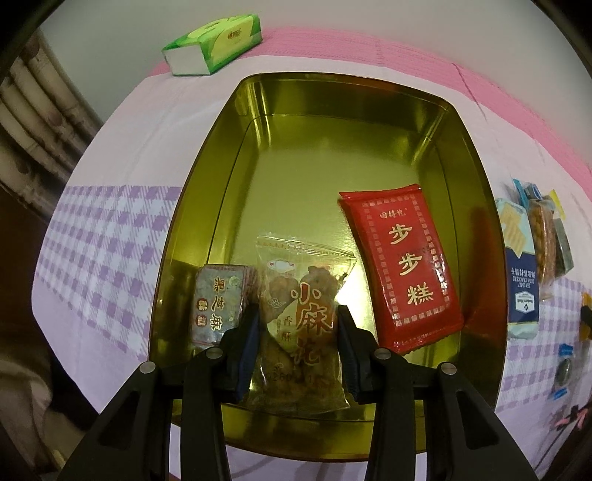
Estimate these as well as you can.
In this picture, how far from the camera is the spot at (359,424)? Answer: Approximately 4.1 in.
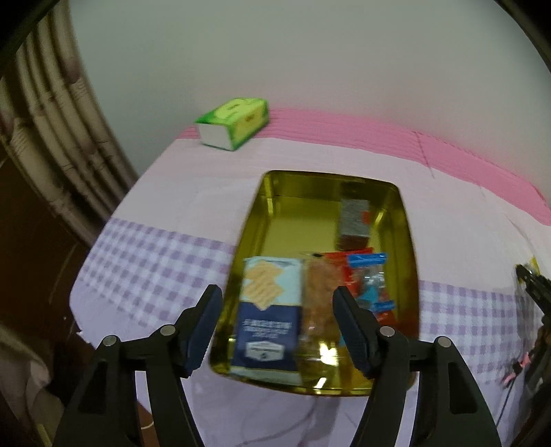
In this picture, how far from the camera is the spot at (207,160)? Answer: Approximately 14.5 in.
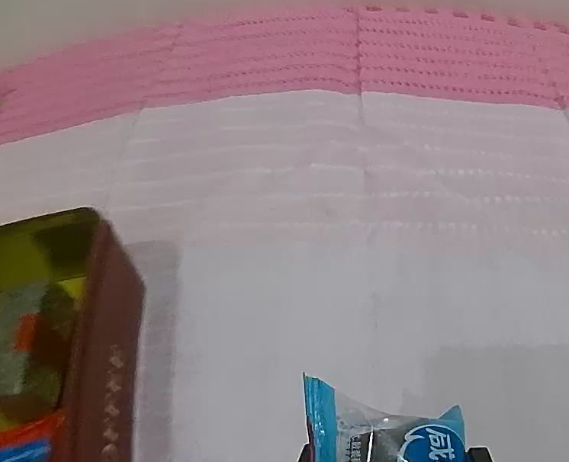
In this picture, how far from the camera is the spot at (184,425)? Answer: Approximately 6.8 in.
